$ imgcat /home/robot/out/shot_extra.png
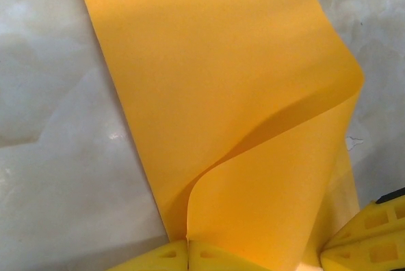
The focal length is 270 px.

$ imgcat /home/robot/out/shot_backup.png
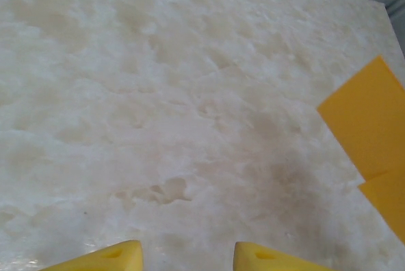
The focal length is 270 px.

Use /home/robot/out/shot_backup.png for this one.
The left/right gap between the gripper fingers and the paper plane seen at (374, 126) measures 188 mm right.
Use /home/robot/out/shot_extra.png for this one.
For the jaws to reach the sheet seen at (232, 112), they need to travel 16 mm right, 43 mm up and 27 mm forward.
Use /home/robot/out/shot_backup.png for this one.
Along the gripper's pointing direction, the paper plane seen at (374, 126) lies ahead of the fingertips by 187 mm.
